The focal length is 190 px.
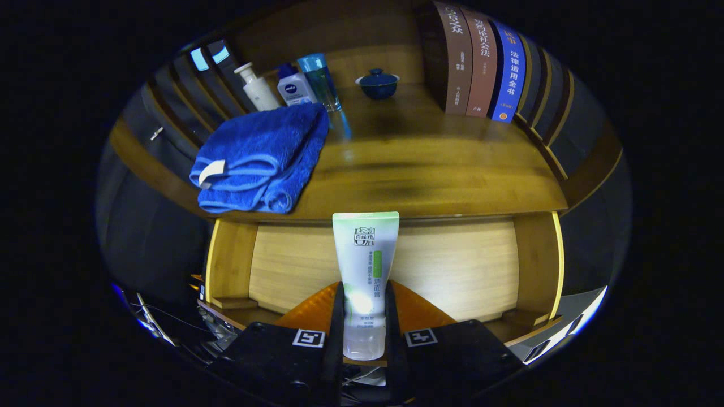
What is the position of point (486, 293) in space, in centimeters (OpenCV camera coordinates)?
(17.9, 14.1, 20.7)

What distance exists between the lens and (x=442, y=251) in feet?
0.812

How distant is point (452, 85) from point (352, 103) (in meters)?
0.183

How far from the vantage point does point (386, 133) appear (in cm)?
23.1

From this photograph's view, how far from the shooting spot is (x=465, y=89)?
174mm

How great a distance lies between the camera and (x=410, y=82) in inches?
11.73

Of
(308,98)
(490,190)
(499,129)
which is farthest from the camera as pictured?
(308,98)

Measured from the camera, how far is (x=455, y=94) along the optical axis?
190 millimetres

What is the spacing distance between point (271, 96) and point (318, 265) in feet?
1.150

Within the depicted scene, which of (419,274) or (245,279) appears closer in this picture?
(419,274)

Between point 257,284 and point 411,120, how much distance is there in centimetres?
40.9

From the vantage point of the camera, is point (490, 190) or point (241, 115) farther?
point (241, 115)

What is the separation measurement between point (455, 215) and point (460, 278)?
134mm

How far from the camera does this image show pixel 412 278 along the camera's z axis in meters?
0.241

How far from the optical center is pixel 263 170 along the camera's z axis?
169mm

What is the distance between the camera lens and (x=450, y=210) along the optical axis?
168 millimetres

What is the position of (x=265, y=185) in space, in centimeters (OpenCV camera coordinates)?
(-10.9, -3.2, 17.8)

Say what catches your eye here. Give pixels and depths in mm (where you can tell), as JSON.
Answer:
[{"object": "folded blue towel", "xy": [260, 158], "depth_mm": 159}, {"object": "small lidded bowl", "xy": [378, 83], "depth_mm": 228}, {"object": "countertop", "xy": [430, 170], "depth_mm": 193}, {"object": "white-and-green tube", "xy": [365, 271]}]
